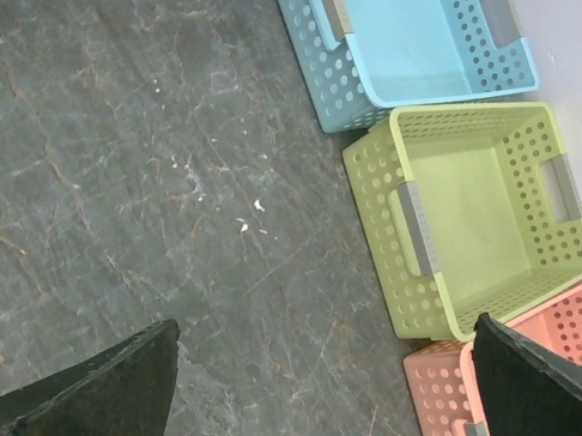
depth of the grey handle strip at (416, 218)
[centimetres] Reply in plain English.
From the lens, the grey handle strip at (416, 218) is about 42.9 centimeters away.

The grey handle strip at (416, 218), left or right of the fingertips, and how much (centimetres)? Reply in plain English.
Lining my fingers up with the grey handle strip at (416, 218) takes a sideways move of 7.2 centimeters right.

